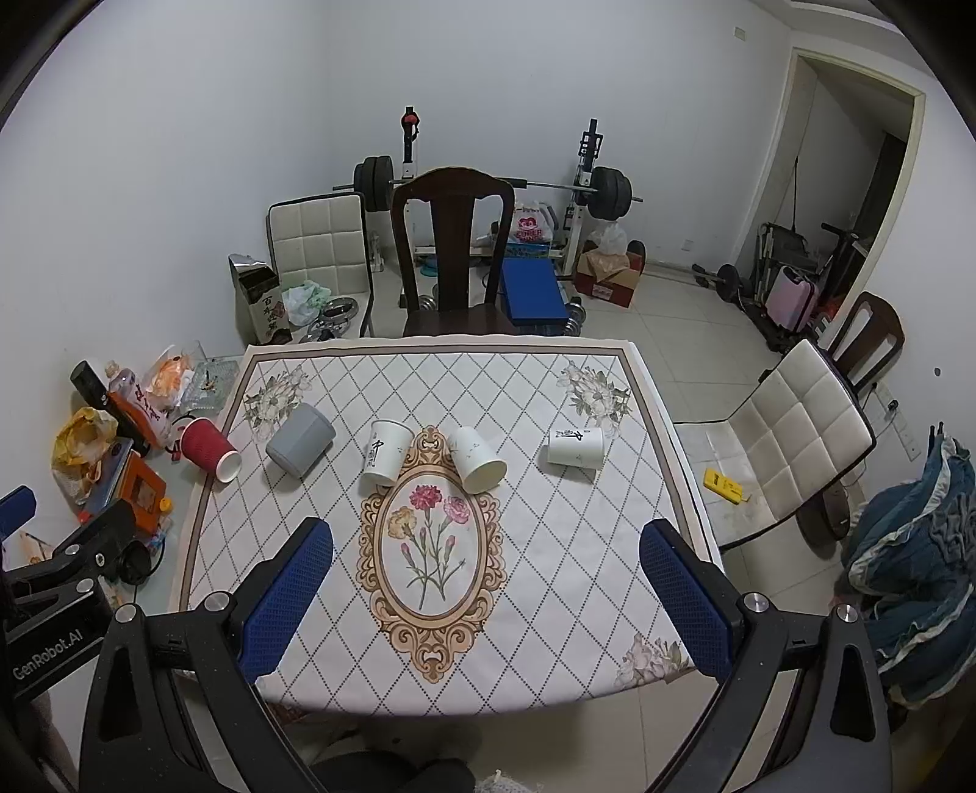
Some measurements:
Relative to the white printed cup seen at (479, 466), the grey cup seen at (299, 441) is, in the camera's directions, 28.3 cm to the left, 3.1 cm up and 0.6 cm forward.
Since the white printed cup seen at (479, 466) won't move, the red ribbed paper cup seen at (205, 447) must go to the right in the image to meet it.
